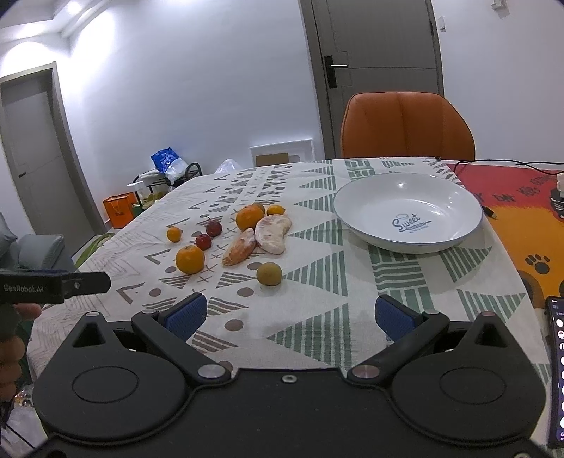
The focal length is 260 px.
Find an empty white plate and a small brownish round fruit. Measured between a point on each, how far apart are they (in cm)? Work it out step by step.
Empty white plate: pixel (407, 211), depth: about 36.7 cm
Small brownish round fruit: pixel (269, 273), depth: about 28.3 cm
Offset in the image plane: about 21.3 cm
Depth offset = 36.7 - 28.3 = 8.4 cm
Distance = sqrt(offset in the image plane^2 + depth offset^2) = sqrt(21.3^2 + 8.4^2) = 22.9 cm
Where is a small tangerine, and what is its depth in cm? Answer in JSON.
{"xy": [173, 234], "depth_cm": 41.1}
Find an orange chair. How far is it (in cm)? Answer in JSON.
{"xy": [407, 127], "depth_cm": 80.0}
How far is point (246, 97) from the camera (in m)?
1.708
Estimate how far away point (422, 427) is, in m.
0.035
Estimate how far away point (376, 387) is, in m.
0.051
